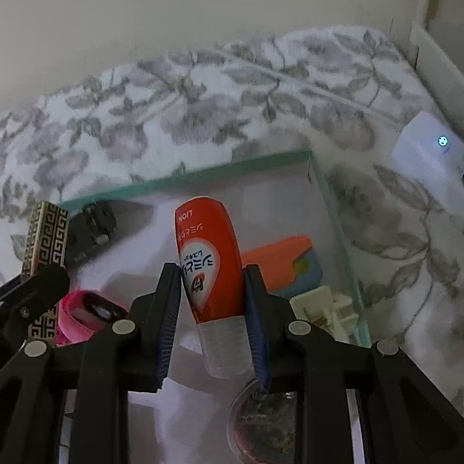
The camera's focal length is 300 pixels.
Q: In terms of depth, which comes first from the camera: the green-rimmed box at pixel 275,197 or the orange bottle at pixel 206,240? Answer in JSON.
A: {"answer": "orange bottle"}
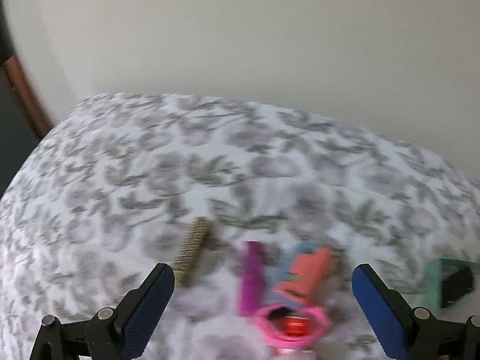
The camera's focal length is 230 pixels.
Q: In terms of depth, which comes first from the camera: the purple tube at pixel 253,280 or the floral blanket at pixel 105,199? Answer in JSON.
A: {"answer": "purple tube"}
